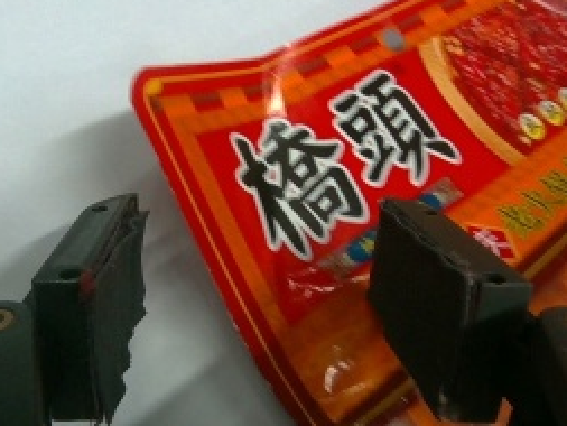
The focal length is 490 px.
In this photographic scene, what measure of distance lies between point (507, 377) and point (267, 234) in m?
0.051

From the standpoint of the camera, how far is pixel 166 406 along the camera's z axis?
0.095m

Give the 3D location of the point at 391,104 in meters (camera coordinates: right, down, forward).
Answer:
(0.028, -0.029, 0.137)

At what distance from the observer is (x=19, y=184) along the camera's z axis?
0.344 feet

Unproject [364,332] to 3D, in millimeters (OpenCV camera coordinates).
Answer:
(15, 23, 98)

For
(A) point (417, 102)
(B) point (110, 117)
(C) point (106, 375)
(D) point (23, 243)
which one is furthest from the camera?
(A) point (417, 102)

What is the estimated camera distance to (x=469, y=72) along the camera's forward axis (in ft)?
0.507

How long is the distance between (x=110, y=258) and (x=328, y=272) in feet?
0.172

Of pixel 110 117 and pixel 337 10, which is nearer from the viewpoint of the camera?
pixel 110 117

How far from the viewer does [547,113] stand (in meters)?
0.161

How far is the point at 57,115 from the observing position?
117mm

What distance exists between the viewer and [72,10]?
5.31 inches

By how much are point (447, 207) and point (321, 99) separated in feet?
0.139

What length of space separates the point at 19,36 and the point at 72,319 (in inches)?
3.81

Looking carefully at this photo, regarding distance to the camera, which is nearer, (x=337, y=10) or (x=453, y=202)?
(x=453, y=202)

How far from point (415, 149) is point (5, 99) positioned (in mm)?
107

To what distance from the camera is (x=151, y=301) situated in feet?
0.340

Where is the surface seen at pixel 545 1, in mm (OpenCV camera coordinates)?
(88, -72, 180)

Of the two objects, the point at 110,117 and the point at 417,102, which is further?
the point at 417,102

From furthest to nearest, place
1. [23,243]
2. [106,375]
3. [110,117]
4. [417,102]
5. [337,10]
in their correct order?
[337,10]
[417,102]
[110,117]
[23,243]
[106,375]

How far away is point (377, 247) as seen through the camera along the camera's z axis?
3.81 inches

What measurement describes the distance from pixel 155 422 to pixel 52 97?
3.28 inches

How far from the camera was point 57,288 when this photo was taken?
6.3cm
